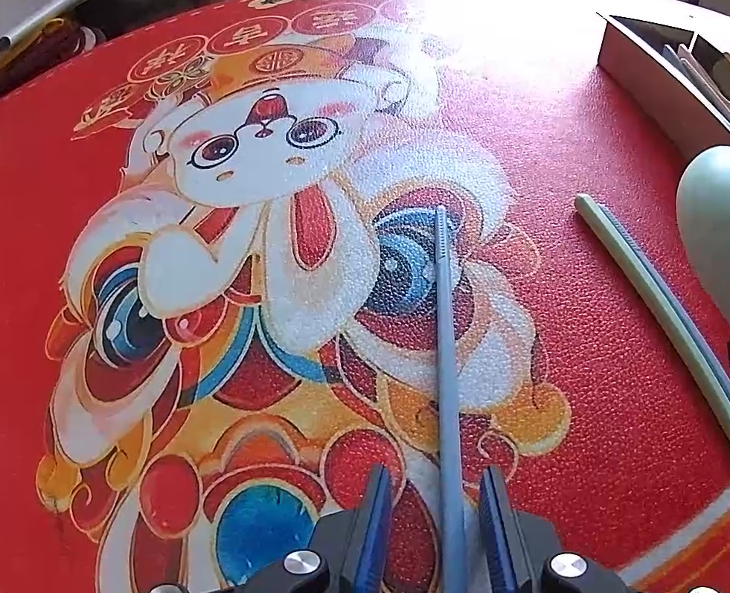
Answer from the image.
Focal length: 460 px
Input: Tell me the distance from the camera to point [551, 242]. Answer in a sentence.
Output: The photo places point [551, 242] at a depth of 17.1 cm.
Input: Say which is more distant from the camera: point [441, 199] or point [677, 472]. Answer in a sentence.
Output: When point [441, 199] and point [677, 472] are compared by camera distance, the farther is point [441, 199].
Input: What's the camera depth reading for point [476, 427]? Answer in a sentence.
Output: From the viewpoint of this photo, point [476, 427] is 13.2 cm away.
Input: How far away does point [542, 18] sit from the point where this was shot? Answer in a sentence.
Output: From the viewpoint of this photo, point [542, 18] is 31.8 cm away.
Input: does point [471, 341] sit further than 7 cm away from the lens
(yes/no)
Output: yes
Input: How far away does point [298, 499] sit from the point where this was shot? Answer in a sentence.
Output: As far as I can tell, point [298, 499] is 12.5 cm from the camera.
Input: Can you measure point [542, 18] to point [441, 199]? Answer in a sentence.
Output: Going straight from point [542, 18] to point [441, 199] covers 26.2 cm.
